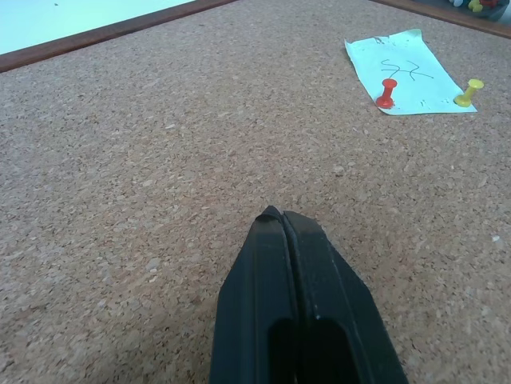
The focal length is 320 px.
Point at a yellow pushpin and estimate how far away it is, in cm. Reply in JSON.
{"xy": [470, 91], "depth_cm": 15.6}
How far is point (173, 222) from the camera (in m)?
0.109
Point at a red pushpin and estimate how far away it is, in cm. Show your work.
Position in the image: (387, 91)
Endpoints: (384, 108), (388, 78)
Apparent size = sqrt((388 - 384)^2 + (108 - 78)^2) = 30 px
Actual size: about 1.4 cm
Distance from the camera = focal length * actual size / apparent size = 320 * 1.4 / 30 = 14.9 cm
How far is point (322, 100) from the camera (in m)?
0.162
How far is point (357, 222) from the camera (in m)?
0.112
